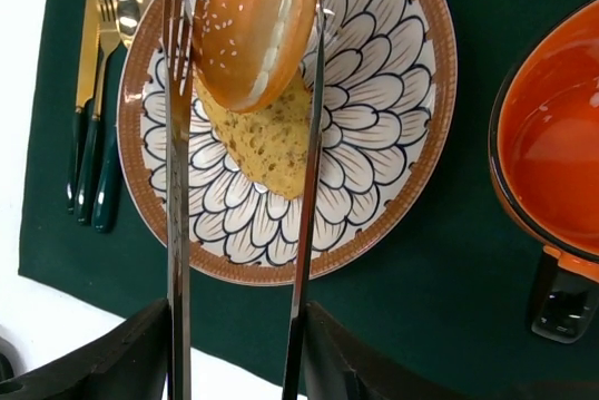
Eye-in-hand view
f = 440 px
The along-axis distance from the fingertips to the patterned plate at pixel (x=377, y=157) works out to 11.0 cm.
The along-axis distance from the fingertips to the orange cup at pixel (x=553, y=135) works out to 9.4 cm.
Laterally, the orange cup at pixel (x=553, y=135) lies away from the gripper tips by 14.8 cm to the right.
